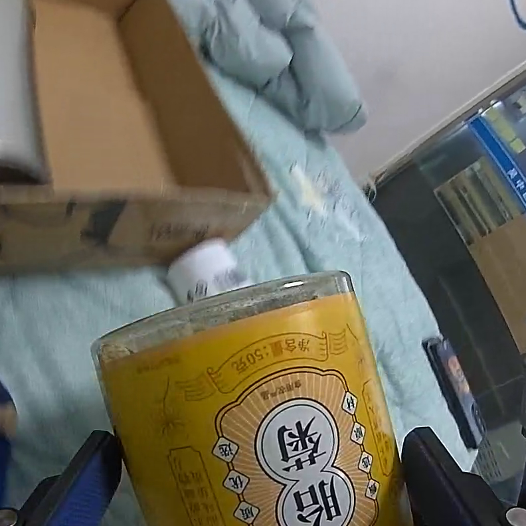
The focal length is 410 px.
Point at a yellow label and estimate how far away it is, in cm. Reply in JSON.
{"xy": [261, 426], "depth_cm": 8.9}
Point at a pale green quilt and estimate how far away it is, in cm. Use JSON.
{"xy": [327, 233], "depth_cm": 47.9}
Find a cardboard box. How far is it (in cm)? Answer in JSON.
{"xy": [141, 233], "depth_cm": 21.6}
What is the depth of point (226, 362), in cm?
9.0
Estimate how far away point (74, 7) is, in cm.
31.7
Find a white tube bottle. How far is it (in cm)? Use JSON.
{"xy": [204, 269], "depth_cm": 25.0}
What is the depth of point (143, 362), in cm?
9.4
